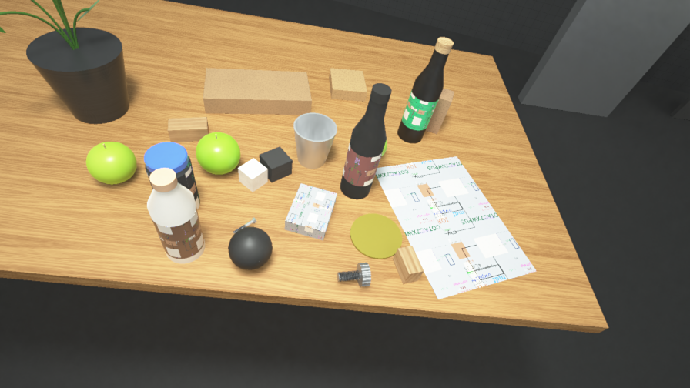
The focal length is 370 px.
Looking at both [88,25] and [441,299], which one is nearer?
[441,299]

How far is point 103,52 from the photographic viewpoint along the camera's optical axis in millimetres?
667

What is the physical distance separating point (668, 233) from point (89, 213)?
94.32 inches

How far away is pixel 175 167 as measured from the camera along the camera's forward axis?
1.764 feet

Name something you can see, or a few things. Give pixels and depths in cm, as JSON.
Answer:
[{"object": "block", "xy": [252, 175], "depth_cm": 66.4}, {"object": "bottle", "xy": [366, 145], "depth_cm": 60.8}]

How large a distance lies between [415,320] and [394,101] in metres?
0.822

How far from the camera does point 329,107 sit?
883 mm

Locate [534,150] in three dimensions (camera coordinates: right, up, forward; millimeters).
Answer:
(1084, 248, 2114)

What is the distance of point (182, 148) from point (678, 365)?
6.156ft

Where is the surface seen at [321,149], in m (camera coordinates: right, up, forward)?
(-0.044, 0.084, 0.699)

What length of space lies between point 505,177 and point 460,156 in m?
0.107

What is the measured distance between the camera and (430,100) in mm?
755

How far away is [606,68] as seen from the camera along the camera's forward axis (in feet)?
7.204

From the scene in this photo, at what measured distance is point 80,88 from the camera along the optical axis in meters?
0.654

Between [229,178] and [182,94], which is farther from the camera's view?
[182,94]

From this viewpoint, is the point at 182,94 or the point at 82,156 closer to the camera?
the point at 82,156

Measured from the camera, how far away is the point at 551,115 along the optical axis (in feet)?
7.808

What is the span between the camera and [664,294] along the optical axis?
1607 millimetres
